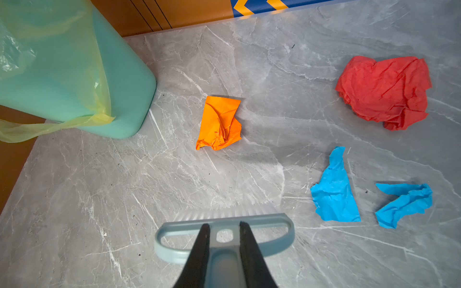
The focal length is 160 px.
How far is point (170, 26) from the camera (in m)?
0.503
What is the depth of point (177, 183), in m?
0.318
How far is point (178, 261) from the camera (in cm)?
10.0
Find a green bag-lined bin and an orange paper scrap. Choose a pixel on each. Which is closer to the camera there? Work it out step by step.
Green bag-lined bin: at (74, 74), depth ≈ 23.9 cm
Orange paper scrap: at (219, 123), depth ≈ 30.4 cm
Depths: 23.9 < 30.4
Closer: green bag-lined bin
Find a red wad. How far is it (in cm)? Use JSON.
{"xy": [383, 92], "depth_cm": 24.8}
